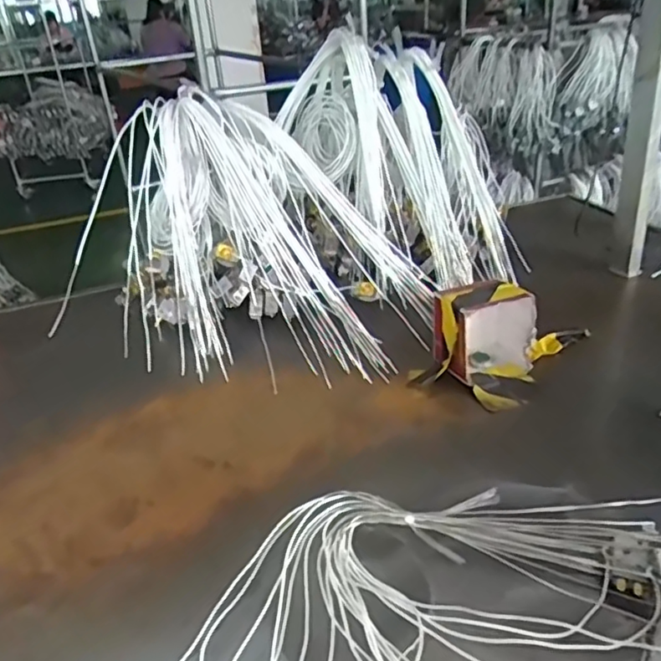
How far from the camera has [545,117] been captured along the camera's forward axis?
6.279 feet

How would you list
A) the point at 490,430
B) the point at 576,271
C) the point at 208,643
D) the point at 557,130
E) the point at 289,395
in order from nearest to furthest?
the point at 208,643 → the point at 490,430 → the point at 289,395 → the point at 576,271 → the point at 557,130

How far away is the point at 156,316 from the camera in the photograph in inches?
41.24

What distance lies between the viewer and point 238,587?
56.3 cm

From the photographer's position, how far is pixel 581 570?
1.827ft

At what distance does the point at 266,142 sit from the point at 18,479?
0.581 m

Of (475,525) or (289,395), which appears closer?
(475,525)

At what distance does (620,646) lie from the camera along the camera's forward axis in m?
0.482

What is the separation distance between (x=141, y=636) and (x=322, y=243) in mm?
742

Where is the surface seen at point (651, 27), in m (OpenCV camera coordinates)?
(0.507, -0.479, 0.946)

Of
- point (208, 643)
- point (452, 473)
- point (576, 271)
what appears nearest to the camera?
point (208, 643)

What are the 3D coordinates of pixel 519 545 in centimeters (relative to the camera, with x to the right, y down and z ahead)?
(18.0, 20.6, 57.2)

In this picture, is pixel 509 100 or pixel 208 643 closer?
pixel 208 643

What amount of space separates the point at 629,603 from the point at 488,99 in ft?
6.366

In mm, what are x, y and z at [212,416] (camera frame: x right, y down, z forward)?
(-163, 118, 825)

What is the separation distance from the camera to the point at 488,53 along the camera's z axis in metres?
2.176

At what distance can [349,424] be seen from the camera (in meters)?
0.756

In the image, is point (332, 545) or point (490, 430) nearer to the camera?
point (332, 545)

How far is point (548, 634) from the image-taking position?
1.629 ft

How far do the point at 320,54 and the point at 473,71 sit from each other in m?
1.349

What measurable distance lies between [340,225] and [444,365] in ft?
0.937

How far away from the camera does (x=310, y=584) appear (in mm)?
555

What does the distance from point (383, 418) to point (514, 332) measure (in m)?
0.234
